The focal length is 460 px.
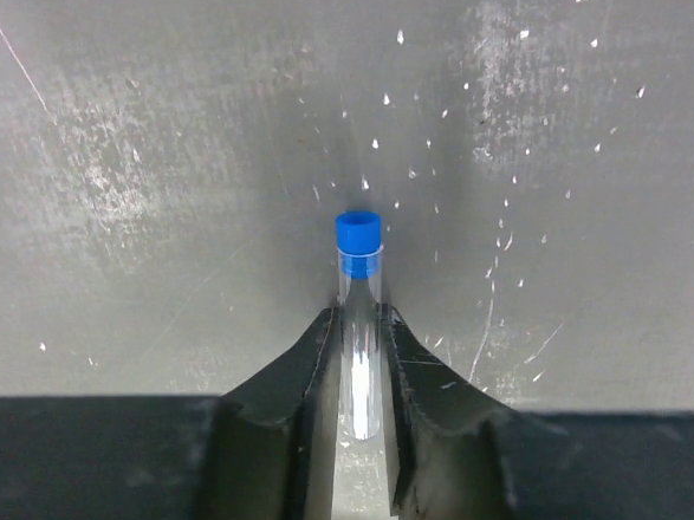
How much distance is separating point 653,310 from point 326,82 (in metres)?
0.127

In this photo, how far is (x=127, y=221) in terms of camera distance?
0.451 feet

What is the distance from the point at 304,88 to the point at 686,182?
0.112 m

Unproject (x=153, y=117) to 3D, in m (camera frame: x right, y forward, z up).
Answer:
(-0.052, 0.124, 0.038)

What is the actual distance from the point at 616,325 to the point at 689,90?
0.245 ft

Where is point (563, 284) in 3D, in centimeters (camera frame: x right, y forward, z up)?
(6.9, 14.5, -0.8)

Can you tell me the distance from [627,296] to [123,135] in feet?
0.525

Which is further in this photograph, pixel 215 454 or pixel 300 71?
pixel 300 71

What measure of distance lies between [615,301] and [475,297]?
0.046m

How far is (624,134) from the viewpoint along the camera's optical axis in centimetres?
12.4

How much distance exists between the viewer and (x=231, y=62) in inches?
4.63

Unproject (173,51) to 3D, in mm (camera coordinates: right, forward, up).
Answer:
(-44, 117, 53)

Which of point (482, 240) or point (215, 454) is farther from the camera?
point (482, 240)

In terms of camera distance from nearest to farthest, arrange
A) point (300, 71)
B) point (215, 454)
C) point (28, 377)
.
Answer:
point (215, 454)
point (300, 71)
point (28, 377)

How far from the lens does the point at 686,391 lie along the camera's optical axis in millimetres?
165

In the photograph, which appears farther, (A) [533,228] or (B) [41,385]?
(B) [41,385]

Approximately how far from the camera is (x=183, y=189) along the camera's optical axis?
0.133 meters

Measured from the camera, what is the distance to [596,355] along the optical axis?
0.158m

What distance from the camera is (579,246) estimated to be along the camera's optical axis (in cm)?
13.9

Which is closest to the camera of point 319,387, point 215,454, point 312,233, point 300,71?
point 215,454

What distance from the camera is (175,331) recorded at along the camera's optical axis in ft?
0.508

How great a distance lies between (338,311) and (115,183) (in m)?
0.074

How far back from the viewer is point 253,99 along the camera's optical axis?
0.399 feet
